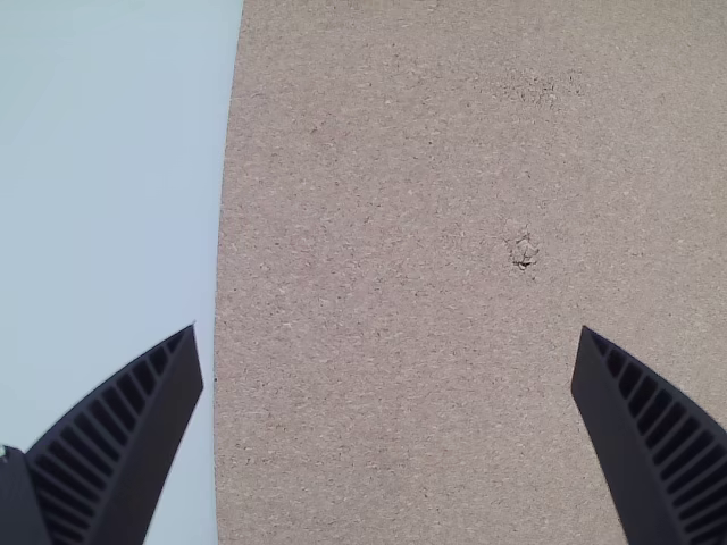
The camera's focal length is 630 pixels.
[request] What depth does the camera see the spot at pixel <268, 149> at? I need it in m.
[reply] 0.244
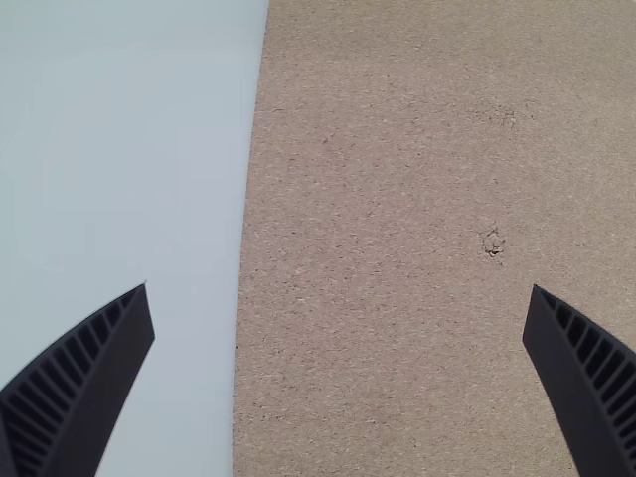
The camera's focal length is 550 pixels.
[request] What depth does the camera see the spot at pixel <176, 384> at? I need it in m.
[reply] 0.241
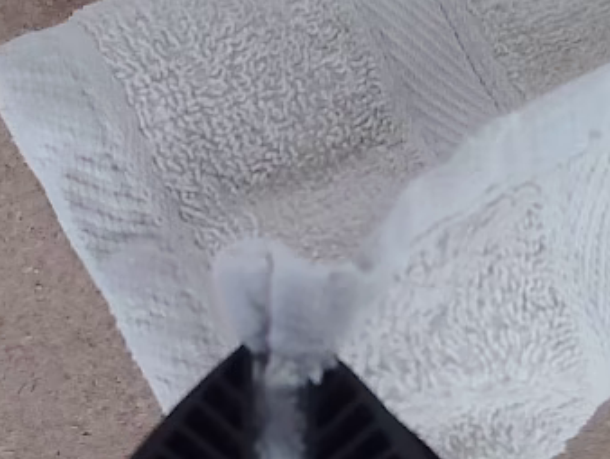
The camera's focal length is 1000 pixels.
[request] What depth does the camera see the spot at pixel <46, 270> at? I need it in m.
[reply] 0.211
